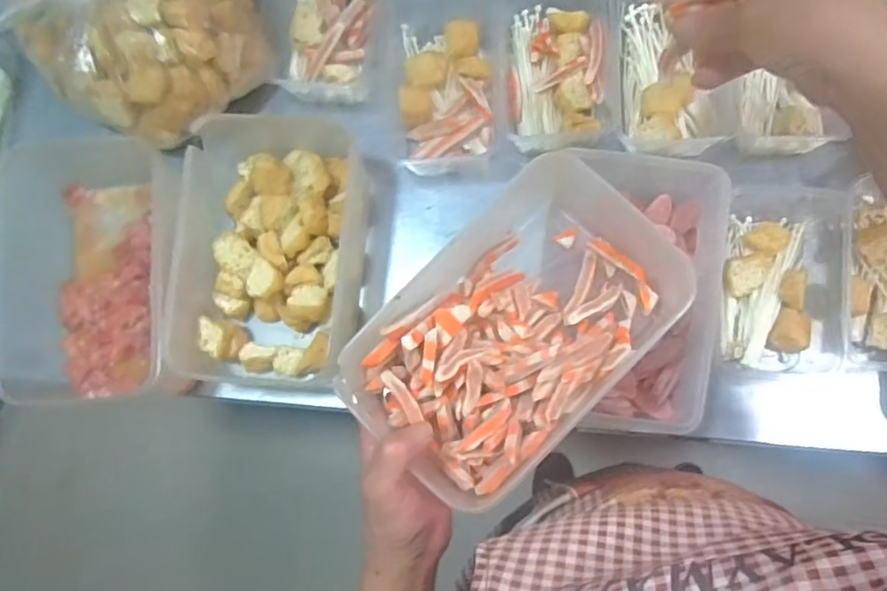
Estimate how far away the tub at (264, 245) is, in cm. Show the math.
Edge pixels: (264, 115), (264, 381)
Real span ≈ 24.7 cm
Span in the image = 381 - 115 = 266 px
Focal length ≈ 590 px
Depth = focal length · real span / span in the image = 590 · 24.7 / 266 = 54.8 cm
